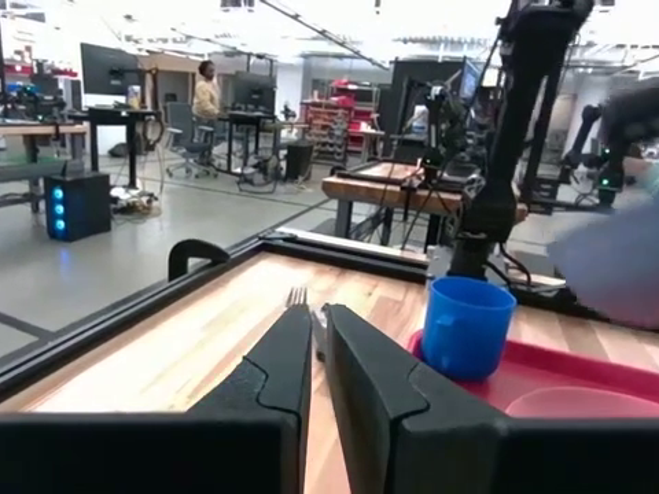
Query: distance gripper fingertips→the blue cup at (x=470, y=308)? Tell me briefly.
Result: The blue cup at (x=470, y=308) sits 37.7 cm from the gripper's fingertips.
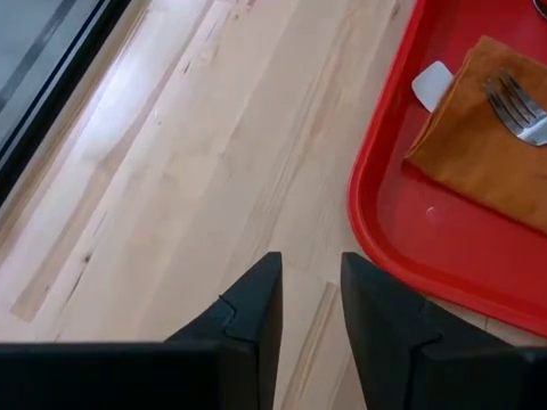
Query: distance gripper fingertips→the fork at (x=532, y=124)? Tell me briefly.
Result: The fork at (x=532, y=124) sits 24.8 cm from the gripper's fingertips.
